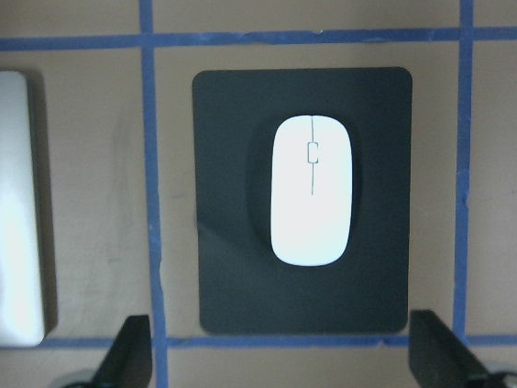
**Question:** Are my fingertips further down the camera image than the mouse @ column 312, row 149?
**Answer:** Yes.

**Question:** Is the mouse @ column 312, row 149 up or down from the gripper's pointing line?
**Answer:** up

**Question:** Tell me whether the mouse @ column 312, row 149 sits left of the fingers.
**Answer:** No.

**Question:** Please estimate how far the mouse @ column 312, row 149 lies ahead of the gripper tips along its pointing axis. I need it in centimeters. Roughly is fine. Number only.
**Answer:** 15

